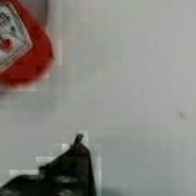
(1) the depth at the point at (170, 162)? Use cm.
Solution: 53 centimetres.
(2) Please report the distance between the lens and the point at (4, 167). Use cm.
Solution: The point at (4, 167) sits about 52 centimetres away.
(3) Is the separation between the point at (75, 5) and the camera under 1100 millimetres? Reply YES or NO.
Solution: YES
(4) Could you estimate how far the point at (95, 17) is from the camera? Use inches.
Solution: I'd estimate 20 inches.
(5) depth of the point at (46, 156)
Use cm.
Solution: Roughly 53 centimetres from the viewpoint.
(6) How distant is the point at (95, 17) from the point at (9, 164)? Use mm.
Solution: Looks like 177 millimetres.
